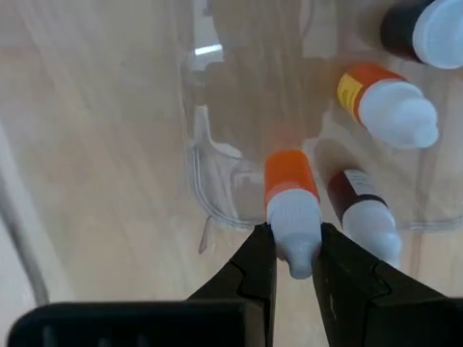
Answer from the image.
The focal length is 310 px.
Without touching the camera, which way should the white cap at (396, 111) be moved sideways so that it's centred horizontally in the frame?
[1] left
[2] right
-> [1]
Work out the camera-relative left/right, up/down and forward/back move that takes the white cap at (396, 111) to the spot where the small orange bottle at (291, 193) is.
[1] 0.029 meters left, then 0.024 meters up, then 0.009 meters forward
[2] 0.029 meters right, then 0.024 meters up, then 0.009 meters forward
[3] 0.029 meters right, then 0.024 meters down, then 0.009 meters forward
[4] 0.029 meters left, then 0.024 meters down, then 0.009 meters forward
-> [4]
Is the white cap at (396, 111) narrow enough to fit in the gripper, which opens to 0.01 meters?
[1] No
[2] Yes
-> [1]
